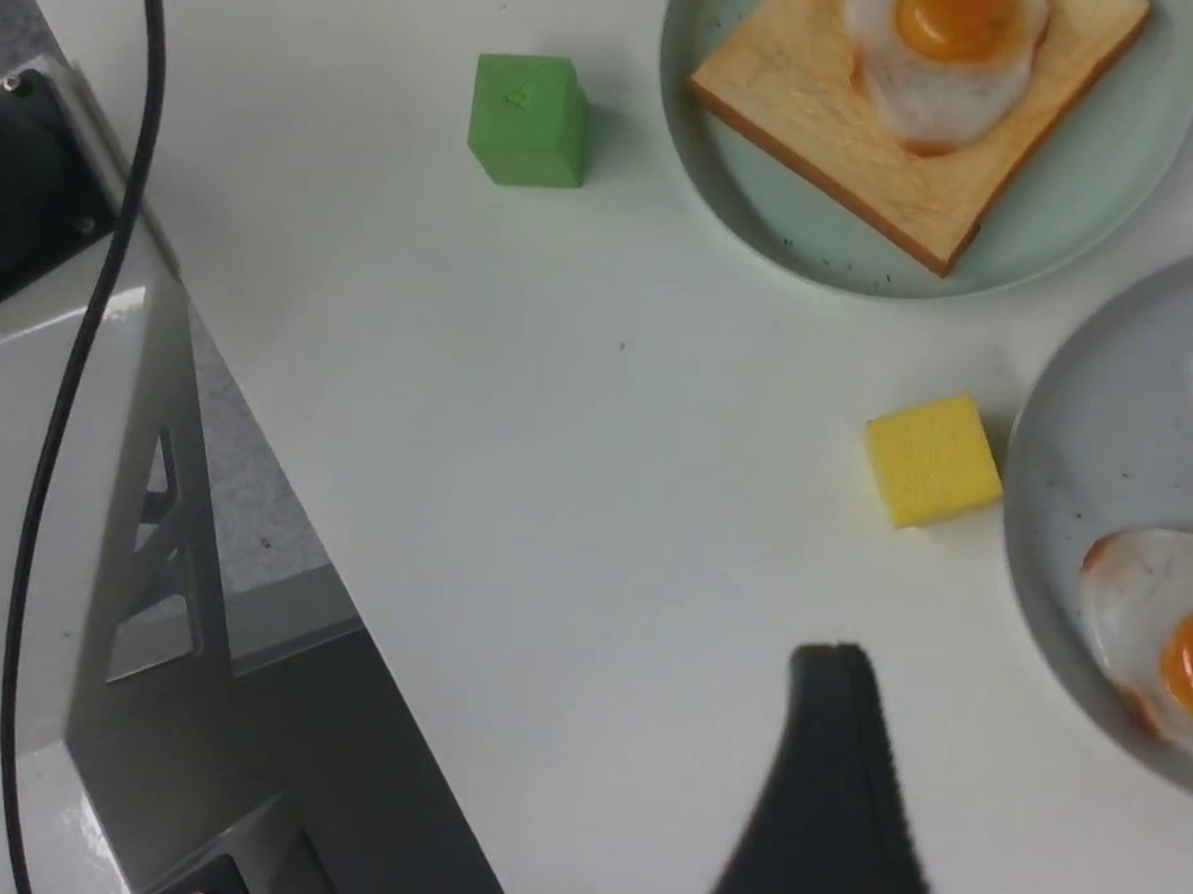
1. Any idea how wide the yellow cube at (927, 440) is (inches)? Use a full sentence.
Measured across, the yellow cube at (927, 440) comes to 1.4 inches.
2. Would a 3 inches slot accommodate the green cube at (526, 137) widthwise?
Yes
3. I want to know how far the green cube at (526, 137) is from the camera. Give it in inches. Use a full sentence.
Measured from the camera, the green cube at (526, 137) is 16.3 inches away.
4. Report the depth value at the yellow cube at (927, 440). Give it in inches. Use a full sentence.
Seen from the camera, the yellow cube at (927, 440) lies at a depth of 14.7 inches.
